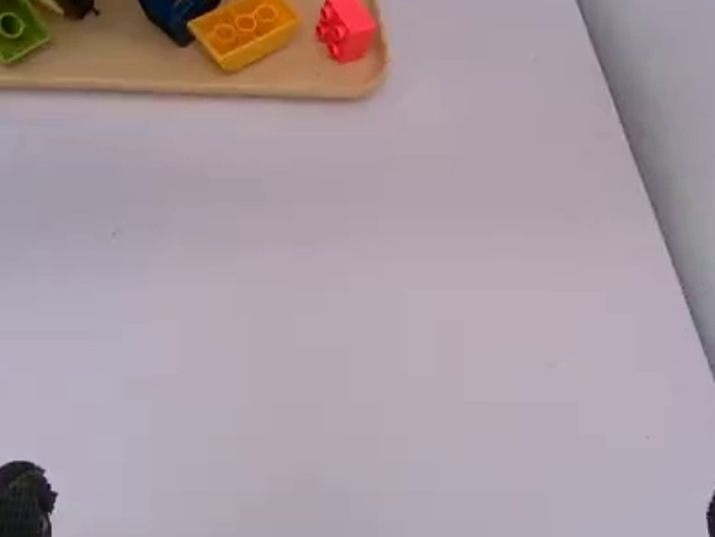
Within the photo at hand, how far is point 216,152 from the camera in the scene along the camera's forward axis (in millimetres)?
411

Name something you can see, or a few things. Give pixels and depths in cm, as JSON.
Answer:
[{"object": "orange block", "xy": [246, 29], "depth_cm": 42.2}, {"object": "small red block", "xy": [345, 25], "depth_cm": 43.3}, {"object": "small green block", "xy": [8, 25], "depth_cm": 39.0}]

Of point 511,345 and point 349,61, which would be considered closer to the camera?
point 511,345

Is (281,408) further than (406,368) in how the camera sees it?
No

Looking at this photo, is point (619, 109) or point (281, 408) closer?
point (281, 408)

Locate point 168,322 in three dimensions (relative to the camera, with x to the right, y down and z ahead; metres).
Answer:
(-0.097, 0.028, 0.364)

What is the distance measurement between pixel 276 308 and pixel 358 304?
4.6 centimetres

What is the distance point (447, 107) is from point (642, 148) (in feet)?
0.539

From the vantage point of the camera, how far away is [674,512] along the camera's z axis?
1.284 ft

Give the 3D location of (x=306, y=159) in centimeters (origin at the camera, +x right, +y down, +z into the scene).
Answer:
(-3.1, -6.7, 42.5)

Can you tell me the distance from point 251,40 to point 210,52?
29 mm

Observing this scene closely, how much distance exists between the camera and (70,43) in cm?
41.3

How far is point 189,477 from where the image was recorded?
0.337 m

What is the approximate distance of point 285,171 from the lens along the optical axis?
41.7 cm

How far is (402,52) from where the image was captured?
1.573 ft

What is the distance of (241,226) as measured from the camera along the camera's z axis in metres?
0.396

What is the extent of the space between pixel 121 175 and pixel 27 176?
48 millimetres

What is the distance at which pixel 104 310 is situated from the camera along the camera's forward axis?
359mm
